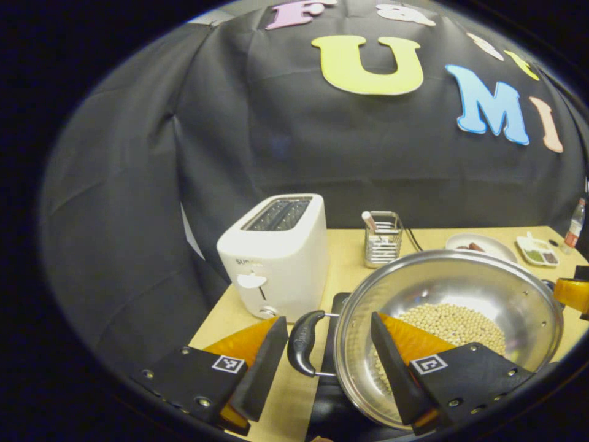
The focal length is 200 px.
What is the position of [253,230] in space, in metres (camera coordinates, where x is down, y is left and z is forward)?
(0.014, 0.055, 0.257)

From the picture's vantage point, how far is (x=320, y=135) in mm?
504

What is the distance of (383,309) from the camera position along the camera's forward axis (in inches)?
7.73

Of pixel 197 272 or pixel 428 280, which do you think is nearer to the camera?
pixel 428 280

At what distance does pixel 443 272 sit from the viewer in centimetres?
20.0

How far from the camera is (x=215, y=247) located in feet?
2.454

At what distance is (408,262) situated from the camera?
20.5cm

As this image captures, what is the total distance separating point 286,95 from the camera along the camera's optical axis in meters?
0.472

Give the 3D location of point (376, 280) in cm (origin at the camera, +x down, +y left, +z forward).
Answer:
(7.4, -8.7, 19.0)

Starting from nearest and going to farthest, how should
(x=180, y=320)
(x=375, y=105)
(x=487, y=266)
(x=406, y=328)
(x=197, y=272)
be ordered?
1. (x=406, y=328)
2. (x=487, y=266)
3. (x=375, y=105)
4. (x=180, y=320)
5. (x=197, y=272)

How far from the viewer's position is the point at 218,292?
73.5cm

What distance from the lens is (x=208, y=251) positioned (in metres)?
0.767

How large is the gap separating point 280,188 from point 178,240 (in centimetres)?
41.3

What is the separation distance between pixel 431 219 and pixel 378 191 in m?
0.220

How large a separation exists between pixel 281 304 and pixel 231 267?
84 millimetres

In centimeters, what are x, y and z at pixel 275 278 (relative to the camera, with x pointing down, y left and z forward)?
(7.4, 2.4, 21.8)

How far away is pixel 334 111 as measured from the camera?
18.27 inches

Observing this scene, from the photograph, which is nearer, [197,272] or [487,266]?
[487,266]

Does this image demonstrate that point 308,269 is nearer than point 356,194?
Yes

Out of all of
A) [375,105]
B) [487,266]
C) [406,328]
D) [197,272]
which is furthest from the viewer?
[197,272]

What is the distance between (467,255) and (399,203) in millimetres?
382

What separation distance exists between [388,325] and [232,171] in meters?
0.618

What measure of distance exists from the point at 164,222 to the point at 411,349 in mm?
704
